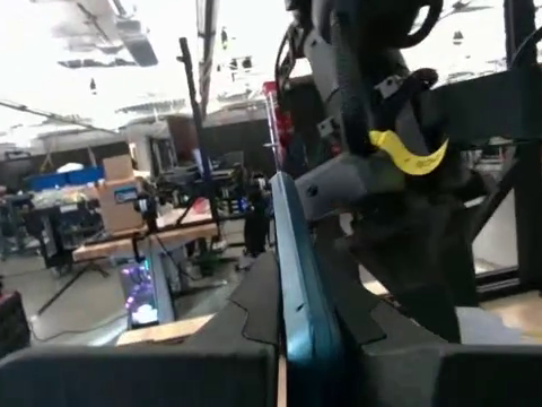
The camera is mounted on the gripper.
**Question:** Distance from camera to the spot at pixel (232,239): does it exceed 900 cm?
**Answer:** No.

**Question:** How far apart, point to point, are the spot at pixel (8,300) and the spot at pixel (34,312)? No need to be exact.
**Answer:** ~82 cm

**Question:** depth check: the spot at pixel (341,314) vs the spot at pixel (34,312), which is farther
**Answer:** That would be the spot at pixel (34,312).

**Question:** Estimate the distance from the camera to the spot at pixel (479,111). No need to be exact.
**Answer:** It's 19 cm away.

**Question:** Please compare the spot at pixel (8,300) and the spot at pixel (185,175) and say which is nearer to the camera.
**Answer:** The spot at pixel (8,300) is in front.

